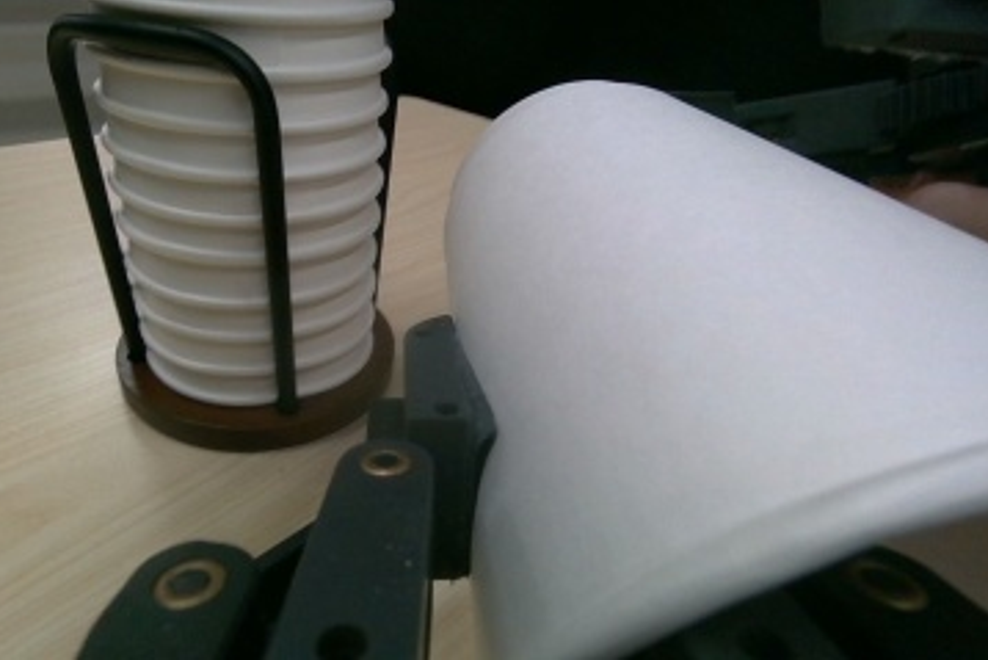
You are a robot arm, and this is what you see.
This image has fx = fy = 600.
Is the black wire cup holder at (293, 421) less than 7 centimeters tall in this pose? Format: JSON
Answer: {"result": false}
